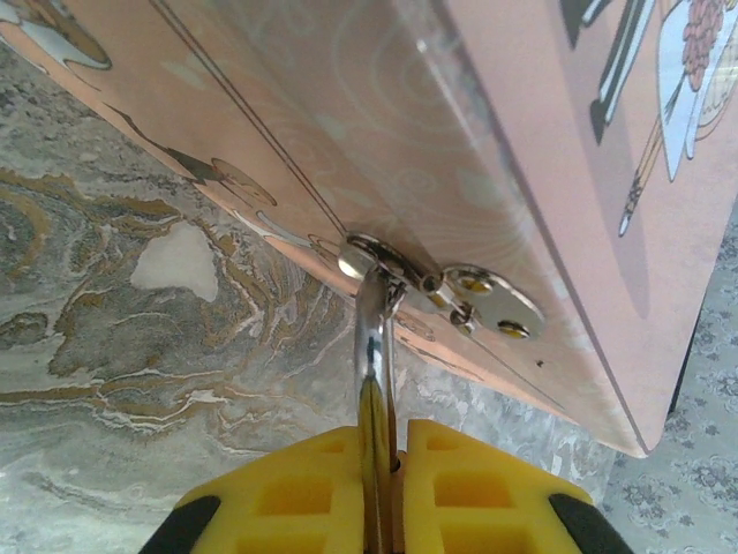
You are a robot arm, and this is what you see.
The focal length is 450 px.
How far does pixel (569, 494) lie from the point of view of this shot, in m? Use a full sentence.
Relative to the camera, pixel (569, 494) sits at a depth of 0.063 metres.
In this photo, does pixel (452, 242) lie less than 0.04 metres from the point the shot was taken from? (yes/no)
No
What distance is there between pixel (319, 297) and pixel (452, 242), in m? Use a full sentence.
Measured in 3D, the distance from pixel (319, 297) to pixel (452, 242) is 0.085 metres.
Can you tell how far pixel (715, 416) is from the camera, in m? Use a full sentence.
Measured from the camera, pixel (715, 416) is 0.557 metres away.
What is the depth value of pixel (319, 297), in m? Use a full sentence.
Pixel (319, 297) sits 0.143 metres from the camera.
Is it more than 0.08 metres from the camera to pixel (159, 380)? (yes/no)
Yes
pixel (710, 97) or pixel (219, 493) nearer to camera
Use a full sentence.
Comparing pixel (710, 97) and pixel (219, 493), the smaller distance from the camera belongs to pixel (219, 493).
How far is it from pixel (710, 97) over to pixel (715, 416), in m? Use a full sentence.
The distance from pixel (710, 97) to pixel (715, 416) is 0.613 metres.
